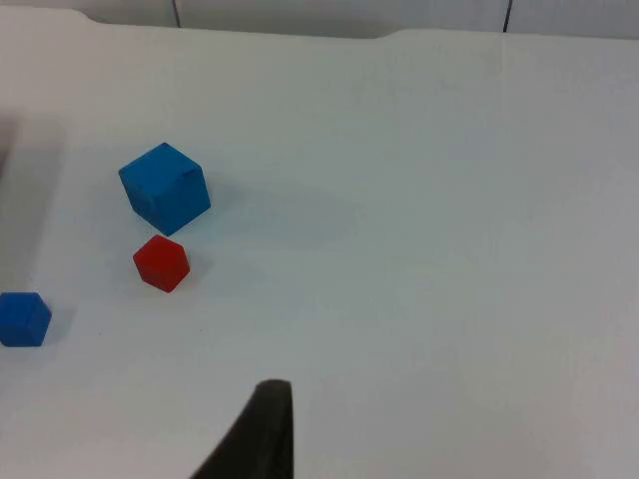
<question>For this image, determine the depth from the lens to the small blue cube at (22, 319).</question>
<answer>Roughly 43.8 cm from the viewpoint.</answer>
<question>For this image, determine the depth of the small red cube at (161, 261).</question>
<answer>Roughly 46.7 cm from the viewpoint.</answer>
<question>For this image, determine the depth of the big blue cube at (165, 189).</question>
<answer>Roughly 48.9 cm from the viewpoint.</answer>
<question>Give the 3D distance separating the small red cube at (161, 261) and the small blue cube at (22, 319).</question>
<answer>Straight line: 10.4 cm.</answer>
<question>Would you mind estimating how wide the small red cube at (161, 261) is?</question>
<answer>Around 4.1 cm, I'd say.</answer>
